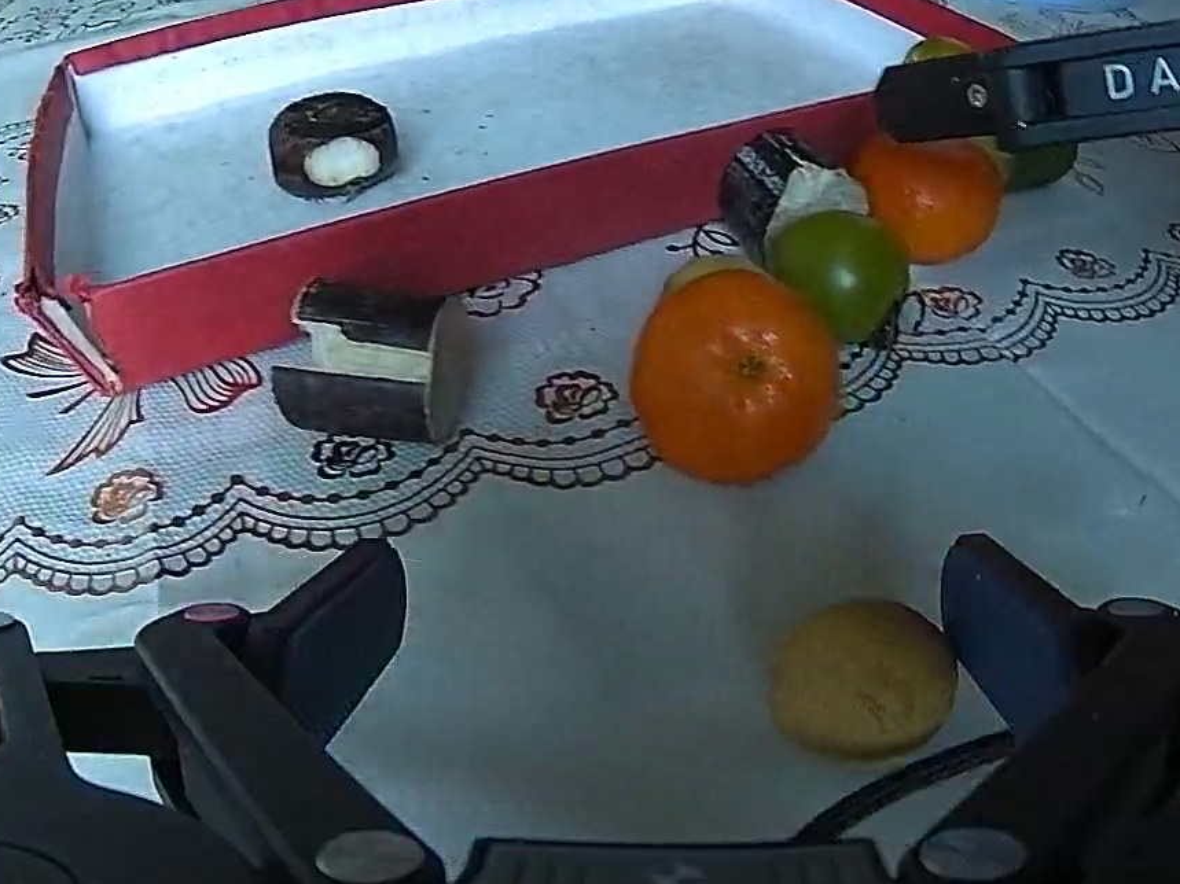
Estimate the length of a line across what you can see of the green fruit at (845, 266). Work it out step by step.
True size ~ 3.3 cm
Edge pixels: (797, 217), (892, 315)
Apparent size = sqrt((892 - 797)**2 + (315 - 217)**2) = 136 px
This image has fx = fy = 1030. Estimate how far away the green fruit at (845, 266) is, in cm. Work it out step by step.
Distance = focal length * true size / apparent size = 1030 * 3.3 / 136 = 25.0 cm
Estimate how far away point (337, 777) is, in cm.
6.9
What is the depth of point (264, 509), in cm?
20.3
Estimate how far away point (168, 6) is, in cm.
49.7
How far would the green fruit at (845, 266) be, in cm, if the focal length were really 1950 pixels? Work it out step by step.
Distance = focal length * true size / apparent size = 1950 * 3.3 / 136 = 47.3 cm
